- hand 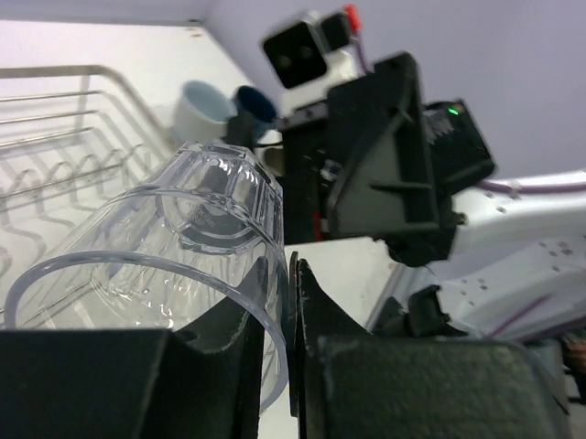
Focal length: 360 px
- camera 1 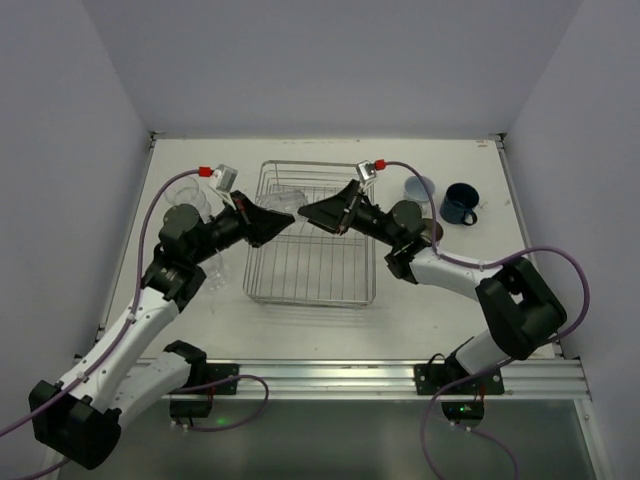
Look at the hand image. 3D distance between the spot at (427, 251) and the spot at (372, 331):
13.3 inches
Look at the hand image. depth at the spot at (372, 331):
24.3 inches
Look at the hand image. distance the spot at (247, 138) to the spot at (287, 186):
1.7 inches
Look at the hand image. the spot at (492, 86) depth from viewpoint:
25.6 inches
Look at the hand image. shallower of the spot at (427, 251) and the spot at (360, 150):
the spot at (360, 150)
